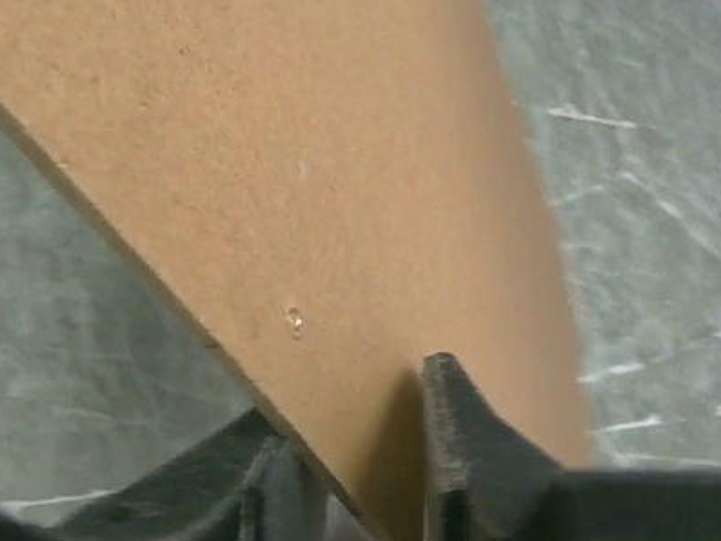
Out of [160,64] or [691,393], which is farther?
[691,393]

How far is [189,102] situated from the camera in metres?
0.10

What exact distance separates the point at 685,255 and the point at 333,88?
0.51 metres

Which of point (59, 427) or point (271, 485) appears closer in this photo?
point (271, 485)

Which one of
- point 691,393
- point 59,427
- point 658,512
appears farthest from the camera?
point 691,393

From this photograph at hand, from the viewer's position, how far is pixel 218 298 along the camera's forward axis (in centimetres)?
9.6

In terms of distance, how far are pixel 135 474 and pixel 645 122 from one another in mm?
443

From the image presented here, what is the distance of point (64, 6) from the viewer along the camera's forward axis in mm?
83

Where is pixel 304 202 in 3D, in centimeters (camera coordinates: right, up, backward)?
(-0.9, 1.1, -12.5)

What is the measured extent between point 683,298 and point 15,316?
45.0cm

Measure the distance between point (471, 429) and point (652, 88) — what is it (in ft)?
1.88

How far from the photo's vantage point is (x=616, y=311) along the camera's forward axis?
1.796ft

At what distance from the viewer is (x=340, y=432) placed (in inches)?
4.58

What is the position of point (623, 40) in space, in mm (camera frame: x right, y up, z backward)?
(206, 179, -602)

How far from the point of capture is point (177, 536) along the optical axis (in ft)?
0.21

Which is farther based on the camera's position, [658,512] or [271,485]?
[271,485]

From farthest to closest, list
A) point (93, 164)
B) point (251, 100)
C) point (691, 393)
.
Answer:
1. point (691, 393)
2. point (251, 100)
3. point (93, 164)

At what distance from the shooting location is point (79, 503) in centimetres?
38.5

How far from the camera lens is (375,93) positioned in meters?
0.17

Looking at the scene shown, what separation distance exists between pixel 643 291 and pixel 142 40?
524mm

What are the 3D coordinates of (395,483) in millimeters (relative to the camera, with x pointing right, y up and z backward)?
(6, -35, -130)

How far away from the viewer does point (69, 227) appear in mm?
408
